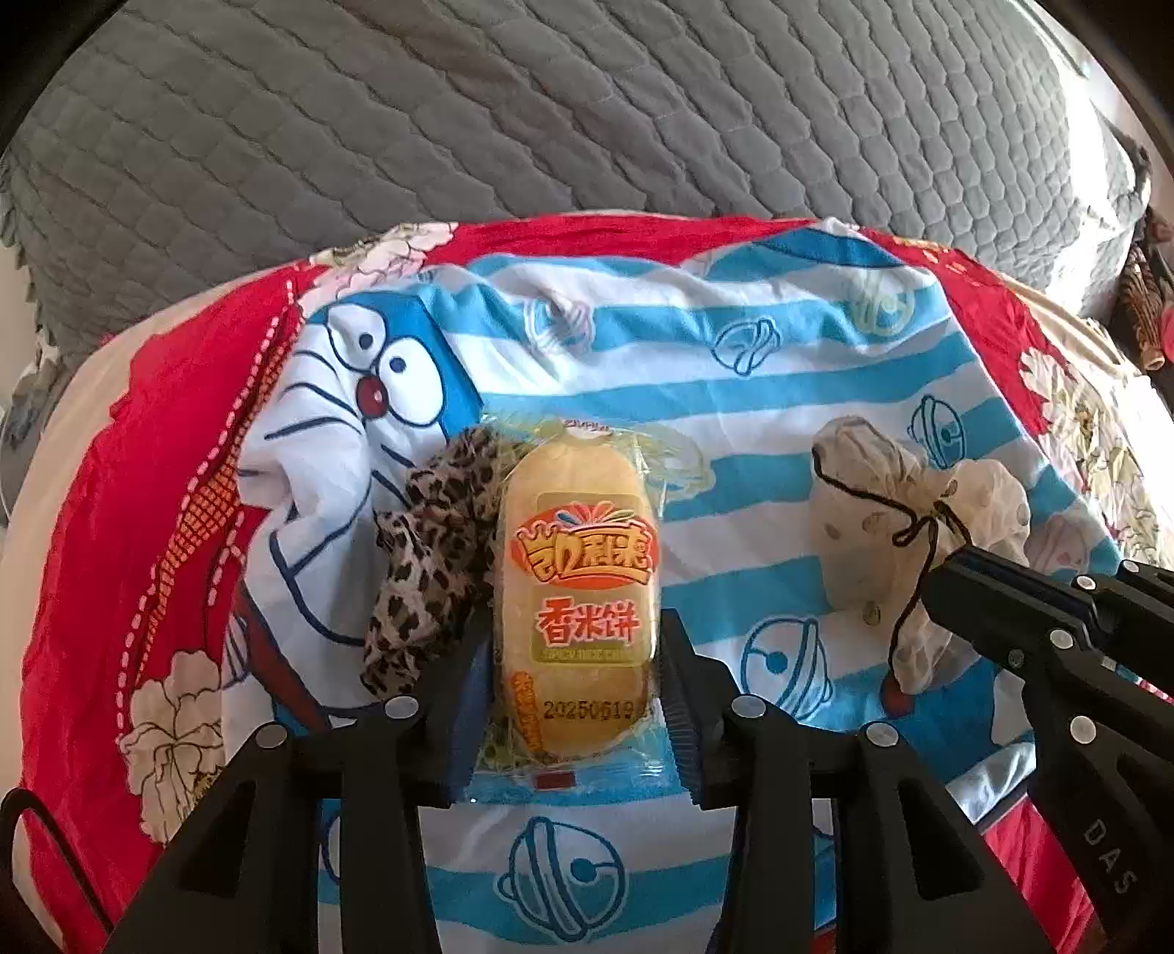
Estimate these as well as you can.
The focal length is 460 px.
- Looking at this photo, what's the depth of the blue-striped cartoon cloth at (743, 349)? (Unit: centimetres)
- The blue-striped cartoon cloth at (743, 349) appears at a camera distance of 18.7 cm.
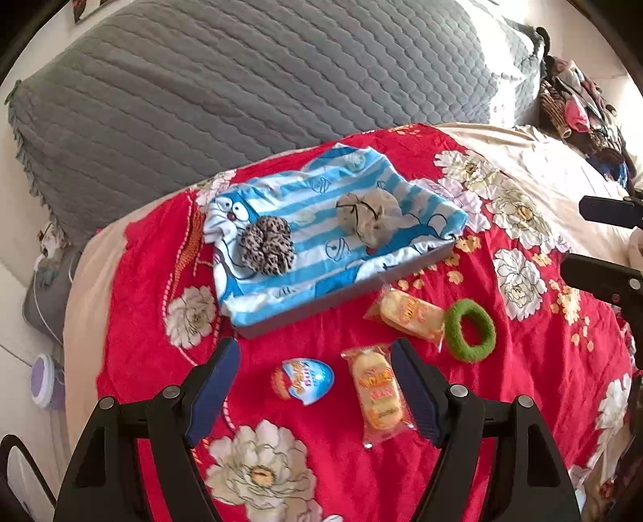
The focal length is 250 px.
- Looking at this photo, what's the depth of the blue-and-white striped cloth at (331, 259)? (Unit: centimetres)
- The blue-and-white striped cloth at (331, 259) appears at a camera distance of 34.0 cm.
